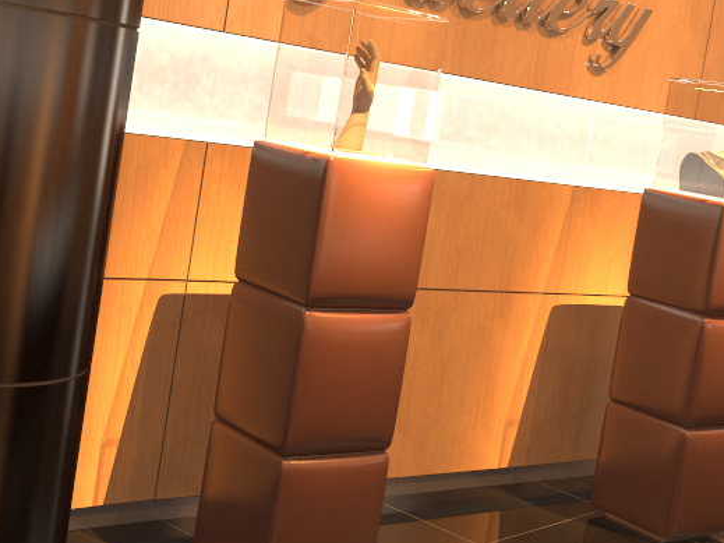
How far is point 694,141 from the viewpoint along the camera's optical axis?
532cm

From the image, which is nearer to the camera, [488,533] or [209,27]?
[209,27]

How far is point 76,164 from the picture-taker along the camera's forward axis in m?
2.82

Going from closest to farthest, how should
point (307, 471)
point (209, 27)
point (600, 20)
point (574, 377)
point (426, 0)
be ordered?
point (307, 471), point (209, 27), point (426, 0), point (600, 20), point (574, 377)

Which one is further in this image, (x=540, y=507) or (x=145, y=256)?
(x=540, y=507)

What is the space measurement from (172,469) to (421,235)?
4.50 ft

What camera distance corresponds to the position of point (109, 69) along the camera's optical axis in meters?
2.84

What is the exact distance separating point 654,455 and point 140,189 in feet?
8.33

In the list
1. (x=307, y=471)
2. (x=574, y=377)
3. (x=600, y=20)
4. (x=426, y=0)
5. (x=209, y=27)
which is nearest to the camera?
(x=307, y=471)

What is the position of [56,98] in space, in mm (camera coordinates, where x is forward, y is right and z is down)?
(2743, -678, -384)

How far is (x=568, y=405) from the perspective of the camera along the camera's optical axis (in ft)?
19.7

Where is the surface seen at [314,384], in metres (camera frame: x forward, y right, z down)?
(3.99, -0.15, 0.36)

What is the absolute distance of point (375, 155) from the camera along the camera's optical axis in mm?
4005

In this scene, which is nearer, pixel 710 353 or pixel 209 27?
pixel 209 27

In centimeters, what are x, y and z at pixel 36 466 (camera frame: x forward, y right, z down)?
(292, -75, 45)

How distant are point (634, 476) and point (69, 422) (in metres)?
3.18

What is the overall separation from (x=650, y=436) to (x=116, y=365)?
237cm

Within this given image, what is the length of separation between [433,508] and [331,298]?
1762mm

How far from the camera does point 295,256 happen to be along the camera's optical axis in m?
3.97

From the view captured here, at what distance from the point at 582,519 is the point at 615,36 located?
86.5 inches

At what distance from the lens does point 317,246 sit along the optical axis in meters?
3.90

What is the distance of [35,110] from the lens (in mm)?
2721

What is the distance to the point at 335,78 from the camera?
153 inches
